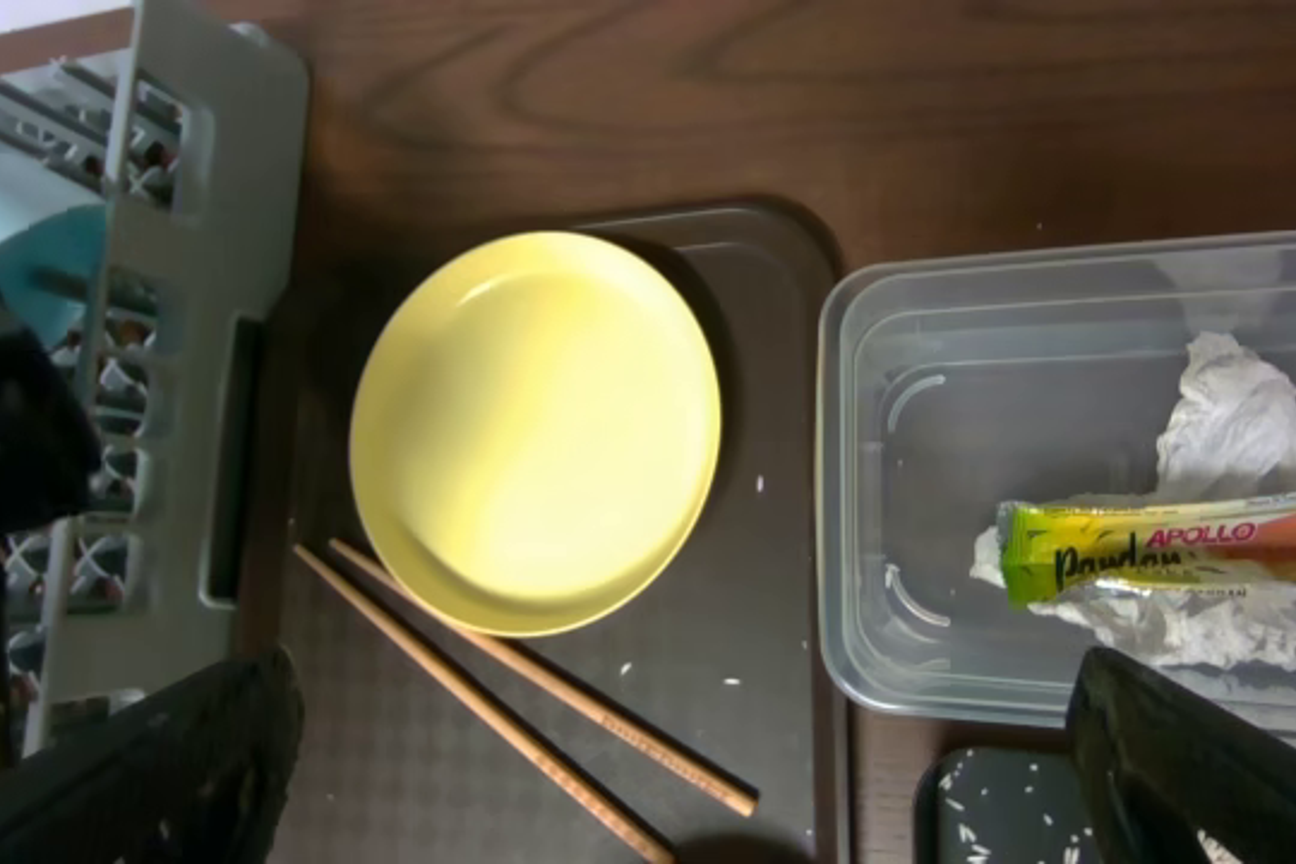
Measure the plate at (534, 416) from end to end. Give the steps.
True size: about 18.7 cm
Edges: (535, 234), (535, 634)
Size in pixels = 634 - 234 = 400 px
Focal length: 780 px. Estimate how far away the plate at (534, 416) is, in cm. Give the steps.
Distance from the camera = focal length * true size / size in pixels = 780 * 18.7 / 400 = 36.5 cm
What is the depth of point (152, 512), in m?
0.361
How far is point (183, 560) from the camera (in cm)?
37.3
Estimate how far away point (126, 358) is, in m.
0.354
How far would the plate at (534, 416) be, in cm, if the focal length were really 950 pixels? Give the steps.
Distance from the camera = focal length * true size / size in pixels = 950 * 18.7 / 400 = 44.4 cm
